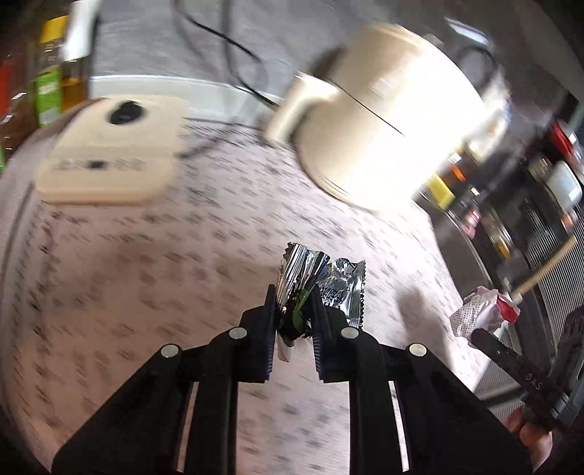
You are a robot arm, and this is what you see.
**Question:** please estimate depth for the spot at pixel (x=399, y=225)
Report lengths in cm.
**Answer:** 35.9 centimetres

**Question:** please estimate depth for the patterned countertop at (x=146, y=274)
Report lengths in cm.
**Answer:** 15.0 centimetres

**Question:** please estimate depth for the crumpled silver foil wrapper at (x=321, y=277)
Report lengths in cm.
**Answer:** 12.0 centimetres

